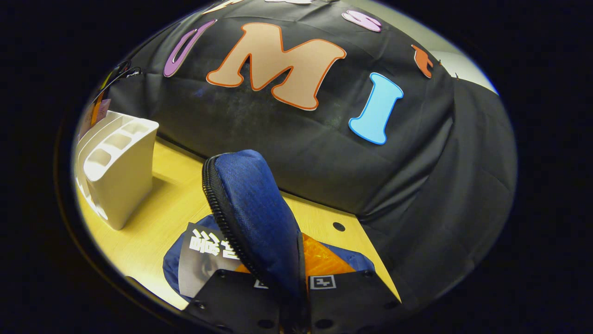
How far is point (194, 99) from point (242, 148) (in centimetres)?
26.5

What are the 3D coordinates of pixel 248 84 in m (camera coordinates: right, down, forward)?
(-0.142, -0.284, 0.346)

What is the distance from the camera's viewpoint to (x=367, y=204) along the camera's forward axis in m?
0.59

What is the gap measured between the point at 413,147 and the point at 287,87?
1.842 feet

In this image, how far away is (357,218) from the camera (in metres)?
0.63

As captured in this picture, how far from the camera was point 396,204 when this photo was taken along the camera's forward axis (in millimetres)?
615

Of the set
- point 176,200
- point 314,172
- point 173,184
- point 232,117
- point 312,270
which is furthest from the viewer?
point 314,172

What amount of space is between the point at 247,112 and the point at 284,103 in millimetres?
115

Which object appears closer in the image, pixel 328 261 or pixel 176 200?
pixel 328 261

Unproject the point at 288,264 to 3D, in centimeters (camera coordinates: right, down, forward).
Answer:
(-0.5, 5.8, 6.8)

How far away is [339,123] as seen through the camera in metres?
0.43

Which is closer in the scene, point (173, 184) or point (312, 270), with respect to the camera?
point (312, 270)

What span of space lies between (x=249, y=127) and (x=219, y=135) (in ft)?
0.36

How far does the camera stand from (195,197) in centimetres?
31.1

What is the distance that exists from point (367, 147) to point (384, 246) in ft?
2.42

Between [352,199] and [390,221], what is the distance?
0.36 m

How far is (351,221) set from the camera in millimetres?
551

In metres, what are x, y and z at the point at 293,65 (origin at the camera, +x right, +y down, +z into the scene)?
(-0.011, -0.347, 0.328)

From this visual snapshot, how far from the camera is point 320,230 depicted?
1.363 feet

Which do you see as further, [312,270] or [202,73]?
[202,73]

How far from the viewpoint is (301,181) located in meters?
0.51

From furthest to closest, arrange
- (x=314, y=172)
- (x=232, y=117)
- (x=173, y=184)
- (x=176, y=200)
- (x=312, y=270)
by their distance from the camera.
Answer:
1. (x=314, y=172)
2. (x=232, y=117)
3. (x=173, y=184)
4. (x=176, y=200)
5. (x=312, y=270)

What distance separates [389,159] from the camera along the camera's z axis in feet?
1.63
